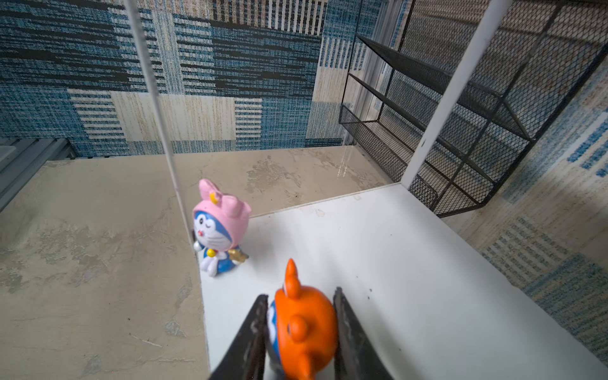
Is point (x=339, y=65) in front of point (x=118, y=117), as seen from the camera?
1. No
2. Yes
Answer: 1
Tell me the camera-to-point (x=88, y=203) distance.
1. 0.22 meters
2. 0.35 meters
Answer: 2
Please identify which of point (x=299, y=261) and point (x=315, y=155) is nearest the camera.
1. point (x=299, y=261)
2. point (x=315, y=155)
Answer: 1
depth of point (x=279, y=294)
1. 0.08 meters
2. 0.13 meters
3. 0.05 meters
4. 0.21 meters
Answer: 1
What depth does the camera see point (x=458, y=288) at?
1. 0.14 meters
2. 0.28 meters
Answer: 1
